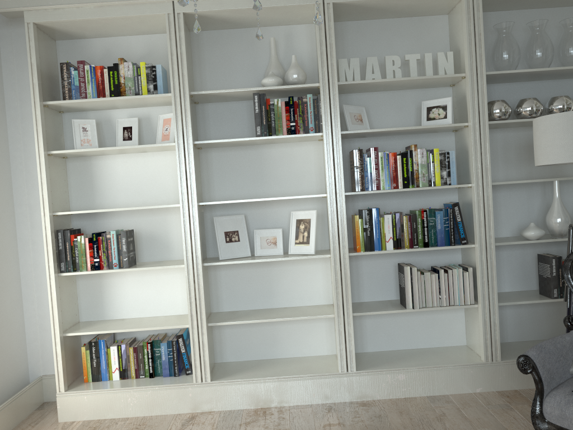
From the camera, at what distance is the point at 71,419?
3298mm

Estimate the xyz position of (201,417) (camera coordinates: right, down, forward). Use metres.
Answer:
(-0.55, 1.32, 3.23)

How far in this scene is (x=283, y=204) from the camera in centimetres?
365

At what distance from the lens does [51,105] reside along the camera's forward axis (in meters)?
3.33

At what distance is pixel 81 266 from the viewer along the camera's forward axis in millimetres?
3350

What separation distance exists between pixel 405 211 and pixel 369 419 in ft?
4.80

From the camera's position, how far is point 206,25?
3487mm

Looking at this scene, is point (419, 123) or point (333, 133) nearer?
point (333, 133)

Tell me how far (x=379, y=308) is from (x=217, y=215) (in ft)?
4.38

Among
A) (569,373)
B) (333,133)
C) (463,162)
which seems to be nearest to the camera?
(569,373)

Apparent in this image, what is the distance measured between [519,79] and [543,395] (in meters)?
2.23

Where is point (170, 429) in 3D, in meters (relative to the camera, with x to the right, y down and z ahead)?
(-0.72, 1.33, 3.09)

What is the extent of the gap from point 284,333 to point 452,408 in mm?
1244

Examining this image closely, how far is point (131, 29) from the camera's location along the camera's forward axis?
11.4 ft

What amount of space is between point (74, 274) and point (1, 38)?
1803 mm

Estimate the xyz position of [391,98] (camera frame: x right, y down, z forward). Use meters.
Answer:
(0.77, -0.85, 3.63)

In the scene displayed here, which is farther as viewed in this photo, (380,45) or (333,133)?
(380,45)

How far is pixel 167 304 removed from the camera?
3665 millimetres

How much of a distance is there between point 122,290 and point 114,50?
1754mm

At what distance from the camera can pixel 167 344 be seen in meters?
3.44

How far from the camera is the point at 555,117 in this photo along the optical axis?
8.73 feet

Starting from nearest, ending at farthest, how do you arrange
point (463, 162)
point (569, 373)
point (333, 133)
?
point (569, 373)
point (333, 133)
point (463, 162)

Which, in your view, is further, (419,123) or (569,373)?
(419,123)
